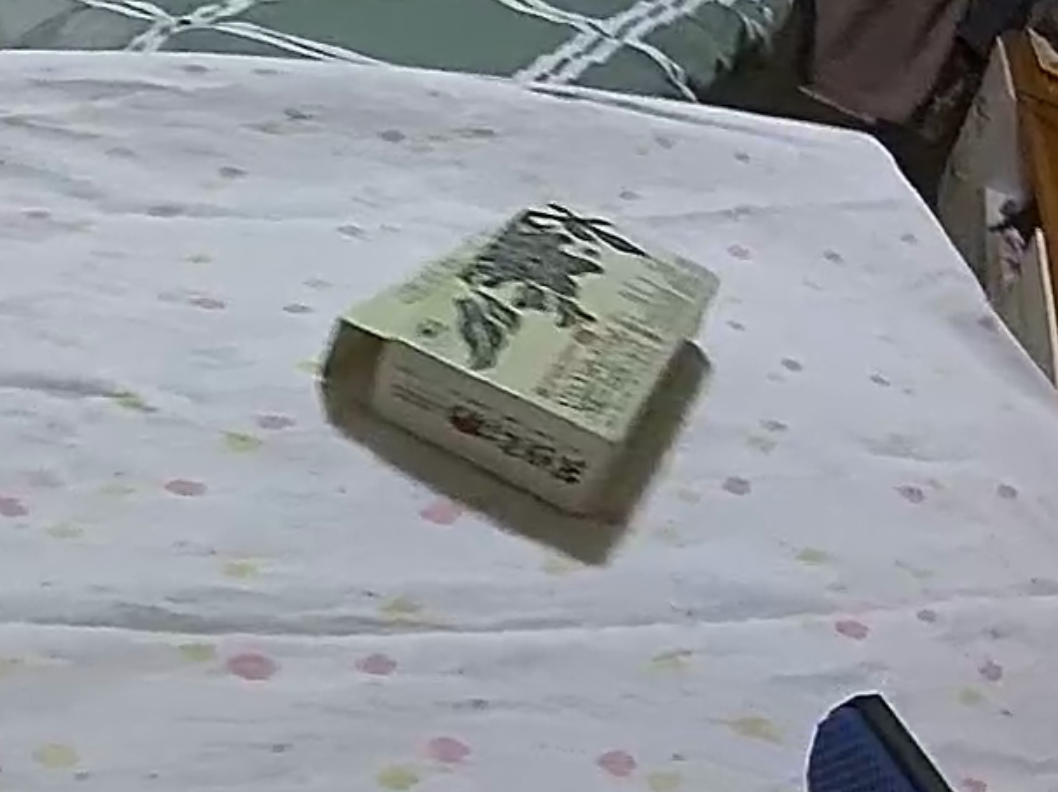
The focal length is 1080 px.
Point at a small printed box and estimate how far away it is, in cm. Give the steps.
Pixel: (526, 355)
Opposite edges: (406, 280), (657, 403)
Span in pixels = sqrt((657 - 406)**2 + (403 - 280)**2) = 280 px
Real span ~ 8.4 cm
Distance = focal length * real span / span in pixels = 1080 * 8.4 / 280 = 32.4 cm
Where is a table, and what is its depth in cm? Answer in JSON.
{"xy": [81, 398], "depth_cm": 30.8}
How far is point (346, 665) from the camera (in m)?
0.253
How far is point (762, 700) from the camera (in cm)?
26.3
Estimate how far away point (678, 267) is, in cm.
36.4
